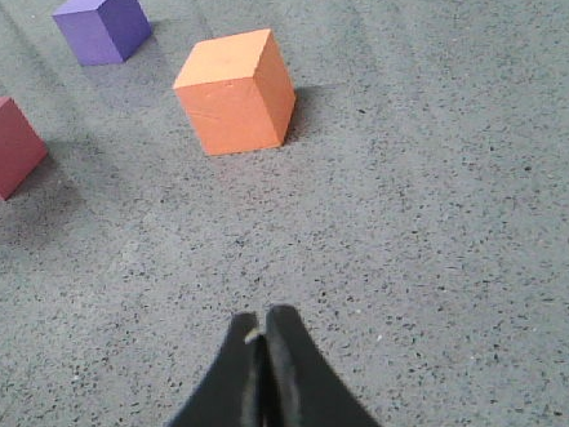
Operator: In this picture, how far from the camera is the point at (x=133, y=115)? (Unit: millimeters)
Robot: About 548 millimeters.
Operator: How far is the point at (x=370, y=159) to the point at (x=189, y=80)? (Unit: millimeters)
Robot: About 131 millimeters.
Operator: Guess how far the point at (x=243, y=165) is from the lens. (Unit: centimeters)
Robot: About 43.6 centimeters.
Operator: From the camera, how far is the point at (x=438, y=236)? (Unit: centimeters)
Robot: About 32.8 centimeters.
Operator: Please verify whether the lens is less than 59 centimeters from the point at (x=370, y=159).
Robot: Yes.
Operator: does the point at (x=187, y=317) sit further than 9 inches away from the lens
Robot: Yes.
